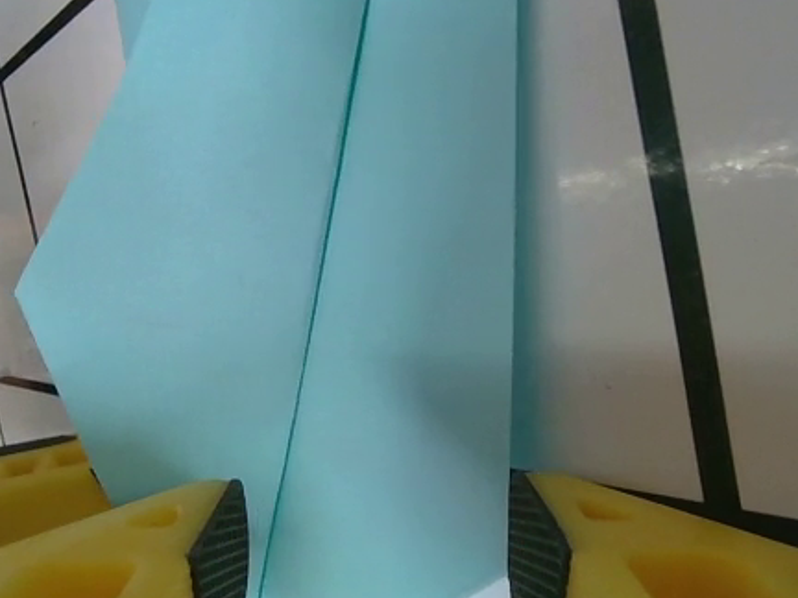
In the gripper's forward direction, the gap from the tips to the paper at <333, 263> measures 1.2 in.
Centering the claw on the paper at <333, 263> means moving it 0.3 in to the left and 0.8 in up.
